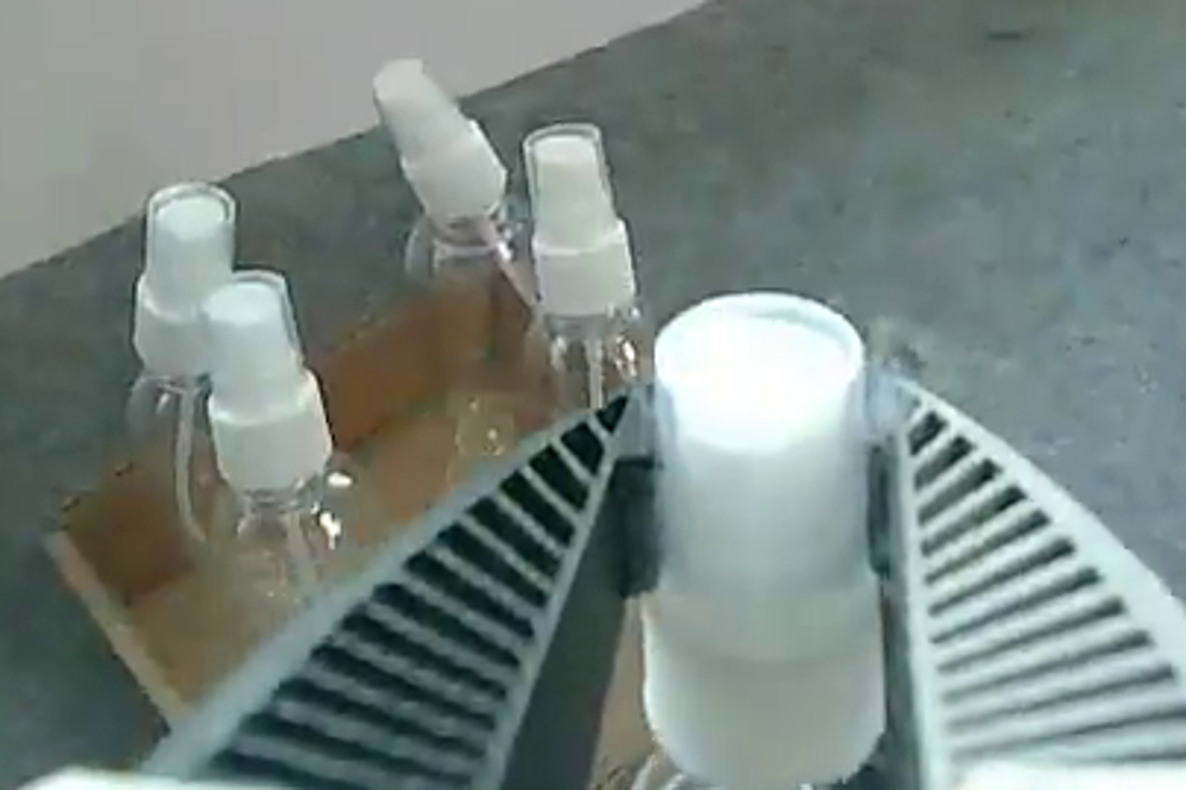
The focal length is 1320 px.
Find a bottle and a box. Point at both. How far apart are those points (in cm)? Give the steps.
Bottle: at (594, 339), depth ≈ 31.9 cm
Box: at (118, 544), depth ≈ 36.3 cm
Offset in the image plane ≈ 14.6 cm
Depth offset = 36.3 - 31.9 = 4.4 cm
Distance = √(offset in the image plane² + depth offset²) = √(14.6² + 4.4²) = 15.2 cm
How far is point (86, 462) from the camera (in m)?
0.41
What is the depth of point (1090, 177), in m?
0.51
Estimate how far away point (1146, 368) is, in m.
0.44
